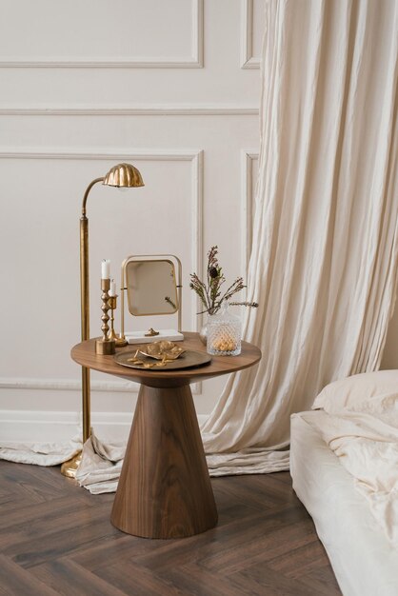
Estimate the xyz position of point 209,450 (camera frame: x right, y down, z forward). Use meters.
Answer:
(0.04, 0.60, 3.20)

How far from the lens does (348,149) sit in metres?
3.08

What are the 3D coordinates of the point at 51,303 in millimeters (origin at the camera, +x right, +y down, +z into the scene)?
(-605, 22, 3357)

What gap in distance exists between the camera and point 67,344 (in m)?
3.37

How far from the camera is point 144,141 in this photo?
3250 millimetres

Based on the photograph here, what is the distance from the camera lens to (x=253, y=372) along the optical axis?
322 centimetres

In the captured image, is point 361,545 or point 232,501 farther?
point 232,501

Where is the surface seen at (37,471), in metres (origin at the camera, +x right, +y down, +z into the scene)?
(-0.61, 0.66, 3.11)

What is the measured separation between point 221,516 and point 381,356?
0.93 m

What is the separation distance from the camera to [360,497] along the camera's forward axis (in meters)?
2.24

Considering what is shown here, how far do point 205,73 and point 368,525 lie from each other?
1889 mm

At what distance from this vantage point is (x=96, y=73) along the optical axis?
323 centimetres

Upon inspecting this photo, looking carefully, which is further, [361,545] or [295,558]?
[295,558]

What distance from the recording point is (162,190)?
3.27 metres

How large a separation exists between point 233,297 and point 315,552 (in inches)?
45.7

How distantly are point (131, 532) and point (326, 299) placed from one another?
1.20 metres

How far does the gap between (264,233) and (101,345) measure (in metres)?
0.85

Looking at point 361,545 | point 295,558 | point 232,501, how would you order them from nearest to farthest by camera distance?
point 361,545
point 295,558
point 232,501

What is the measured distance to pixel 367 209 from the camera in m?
3.12

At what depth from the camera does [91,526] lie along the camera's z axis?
2605 millimetres

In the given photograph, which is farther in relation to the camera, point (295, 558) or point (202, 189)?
point (202, 189)

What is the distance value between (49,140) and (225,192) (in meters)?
0.73

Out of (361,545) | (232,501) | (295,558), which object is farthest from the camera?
(232,501)
